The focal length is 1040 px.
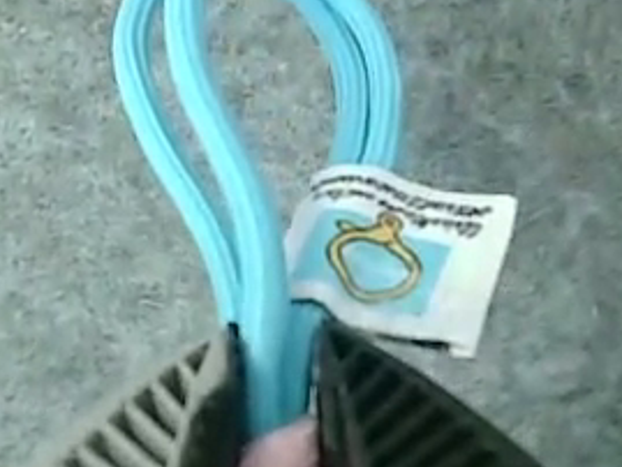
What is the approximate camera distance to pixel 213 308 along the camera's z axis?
0.711 ft

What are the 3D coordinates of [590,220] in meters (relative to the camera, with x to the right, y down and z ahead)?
(0.057, -0.003, 0.211)

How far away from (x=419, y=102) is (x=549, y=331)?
54 mm

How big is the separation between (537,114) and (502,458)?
4.69 inches

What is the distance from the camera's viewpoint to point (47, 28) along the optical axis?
21.5 centimetres

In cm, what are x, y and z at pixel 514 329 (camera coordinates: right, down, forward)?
(4.2, 2.0, 21.3)

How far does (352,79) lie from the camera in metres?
0.152

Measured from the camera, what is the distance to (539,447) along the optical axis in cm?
21.4

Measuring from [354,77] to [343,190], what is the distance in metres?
0.018

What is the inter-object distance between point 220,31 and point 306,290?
0.089 m

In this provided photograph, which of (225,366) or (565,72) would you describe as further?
(565,72)

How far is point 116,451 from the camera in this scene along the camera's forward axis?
4.30 inches

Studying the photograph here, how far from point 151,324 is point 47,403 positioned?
0.027 m

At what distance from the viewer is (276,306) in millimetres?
134

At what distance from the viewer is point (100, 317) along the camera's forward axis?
0.218 meters

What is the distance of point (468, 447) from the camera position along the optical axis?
107 mm

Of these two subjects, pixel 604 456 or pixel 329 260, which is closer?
pixel 329 260

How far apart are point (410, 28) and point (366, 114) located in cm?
6.6

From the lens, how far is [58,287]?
21.9 cm

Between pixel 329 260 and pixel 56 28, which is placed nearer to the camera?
pixel 329 260

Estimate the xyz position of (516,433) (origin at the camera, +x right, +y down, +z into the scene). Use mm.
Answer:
(43, 41, 214)
